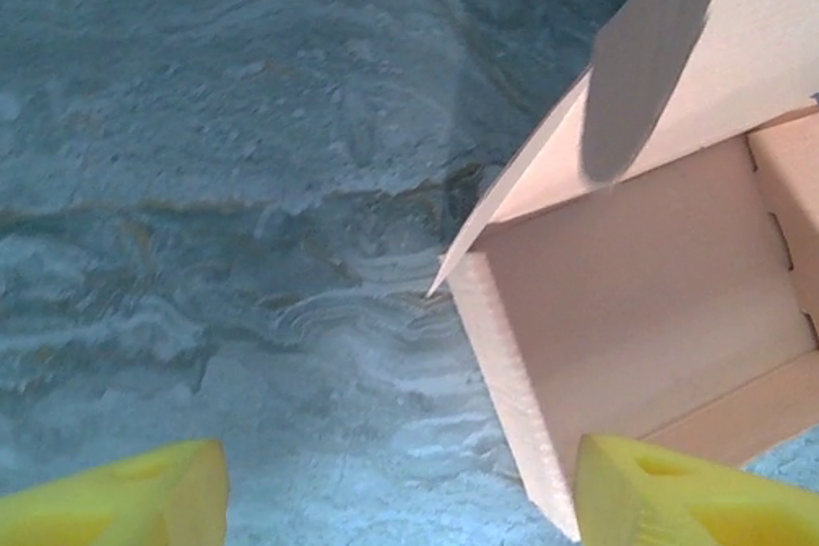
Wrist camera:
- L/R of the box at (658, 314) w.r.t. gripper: right
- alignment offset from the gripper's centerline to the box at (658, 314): 10.6 cm to the right; 6.8 cm down
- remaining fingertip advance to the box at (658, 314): 15.0 cm
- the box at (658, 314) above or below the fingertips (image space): above
